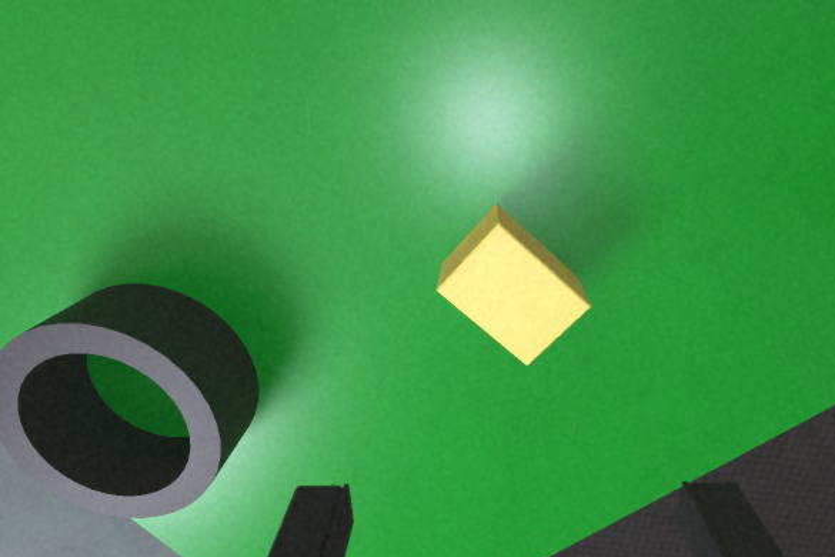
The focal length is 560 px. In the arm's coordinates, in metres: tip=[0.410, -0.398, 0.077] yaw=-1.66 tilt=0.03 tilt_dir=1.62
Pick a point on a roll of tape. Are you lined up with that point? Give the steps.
Roll of tape: at (94, 437)
Where the gripper would land: (500, 321)
Error right in the picture ≈ -0.206 m
Error up in the picture ≈ -0.071 m
Picture right, in the arm's axes = (cos(yaw), sin(yaw)) = (cos(-1.66), sin(-1.66)) = (-0.089, -0.996)
Picture up, in the arm's axes = (-sin(yaw), cos(yaw)) = (0.996, -0.089)
Move = error right · picture right + error up · picture up = -0.206 · (-0.089, -0.996) + (-0.071) · (0.996, -0.089) = (-0.052, 0.211) m
Goal = tip + move = (0.410, -0.398) + (-0.052, 0.211) = (0.358, -0.187) m
Length of the move = √((-0.052)² + 0.211²) = 0.217 m
Lined up (within 0.02 m)? 0.217 ≥ 0.02, so no
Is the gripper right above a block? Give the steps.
Block: at (511, 286)
Where the gripper would land: (500, 321)
Error right in the picture ≈ 0.004 m
Error up in the picture ≈ 0.015 m
Picture right, in the arm's axes = (cos(yaw), sin(yaw)) = (cos(-1.66), sin(-1.66)) = (-0.089, -0.996)
Picture up, in the arm's axes = (-sin(yaw), cos(yaw)) = (0.996, -0.089)
Move = error right · picture right + error up · picture up = 0.004 · (-0.089, -0.996) + 0.015 · (0.996, -0.089) = (0.015, -0.005) m
Goal = tip + move = (0.410, -0.398) + (0.015, -0.005) = (0.425, -0.403) m
Length of the move = √(0.015² + (-0.005)²) = 0.016 m
Lined up (within 0.02 m)? 0.016 < 0.02, so yes
